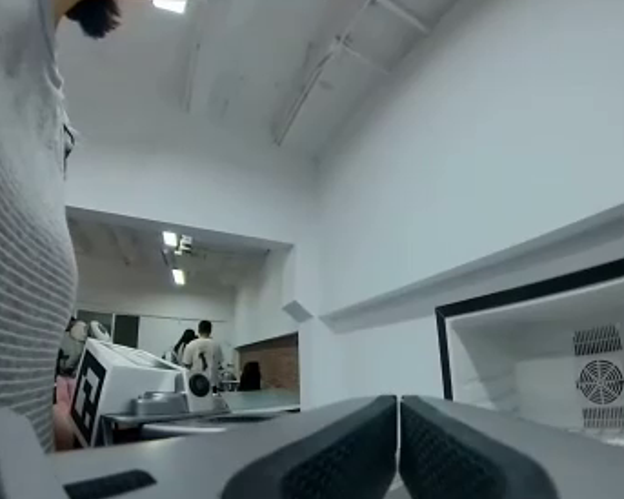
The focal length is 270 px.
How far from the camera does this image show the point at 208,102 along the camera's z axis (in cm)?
246.1

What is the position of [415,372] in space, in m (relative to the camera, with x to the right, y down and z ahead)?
(0.492, 0.621, 1.234)

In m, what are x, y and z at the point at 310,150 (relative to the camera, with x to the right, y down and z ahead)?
(-0.045, -0.995, 2.775)

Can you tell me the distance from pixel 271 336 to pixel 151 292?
3089 mm

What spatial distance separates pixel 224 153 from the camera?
2.514 meters

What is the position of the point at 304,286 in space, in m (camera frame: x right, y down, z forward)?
(-0.065, 0.307, 2.325)

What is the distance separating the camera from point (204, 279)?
17.903 ft

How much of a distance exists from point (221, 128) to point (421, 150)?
1.985m

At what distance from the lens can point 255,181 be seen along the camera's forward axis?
253.7 centimetres

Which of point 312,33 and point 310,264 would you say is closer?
point 312,33

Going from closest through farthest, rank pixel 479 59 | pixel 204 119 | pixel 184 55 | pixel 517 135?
1. pixel 517 135
2. pixel 479 59
3. pixel 184 55
4. pixel 204 119

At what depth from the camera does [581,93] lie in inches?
22.88

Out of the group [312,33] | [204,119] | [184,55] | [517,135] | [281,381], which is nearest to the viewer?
[517,135]

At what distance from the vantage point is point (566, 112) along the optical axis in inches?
24.90

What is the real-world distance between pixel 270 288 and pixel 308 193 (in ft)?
4.502

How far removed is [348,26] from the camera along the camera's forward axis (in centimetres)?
154.3

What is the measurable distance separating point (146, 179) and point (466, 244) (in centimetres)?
235.7

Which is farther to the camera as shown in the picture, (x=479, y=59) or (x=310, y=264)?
(x=310, y=264)

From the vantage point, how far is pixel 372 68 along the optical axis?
6.142 ft

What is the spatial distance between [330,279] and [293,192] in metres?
0.998

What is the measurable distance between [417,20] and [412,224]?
1389 mm

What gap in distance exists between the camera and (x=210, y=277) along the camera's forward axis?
217.17 inches

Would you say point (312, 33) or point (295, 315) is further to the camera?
point (295, 315)
